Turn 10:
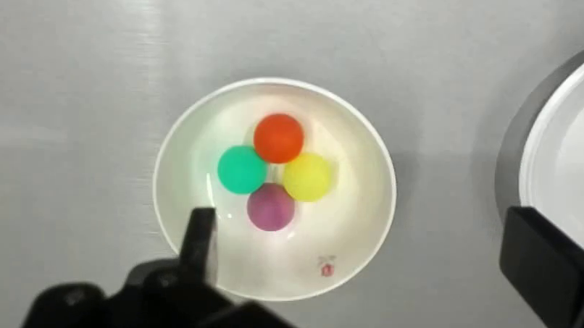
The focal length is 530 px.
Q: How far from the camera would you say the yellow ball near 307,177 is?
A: Roughly 41.5 centimetres.
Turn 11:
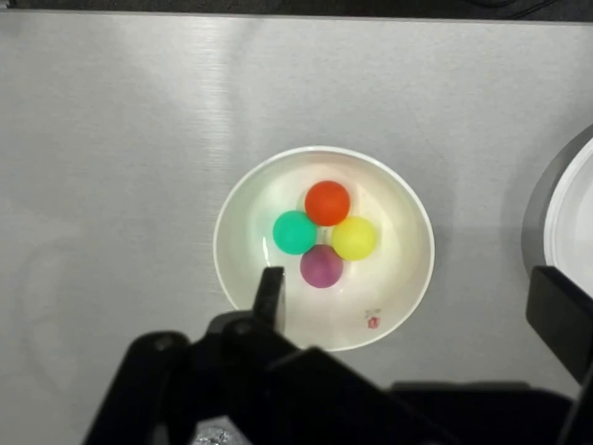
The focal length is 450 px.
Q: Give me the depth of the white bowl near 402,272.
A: Its depth is about 38.3 centimetres.
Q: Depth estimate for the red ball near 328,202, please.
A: Looks like 37.8 centimetres.
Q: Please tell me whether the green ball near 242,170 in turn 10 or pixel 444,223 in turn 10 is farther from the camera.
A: Pixel 444,223 in turn 10, I'd say.
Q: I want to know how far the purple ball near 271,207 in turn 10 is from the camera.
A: I'd say 42.5 centimetres.
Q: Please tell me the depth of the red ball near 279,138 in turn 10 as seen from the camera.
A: Looks like 40.3 centimetres.
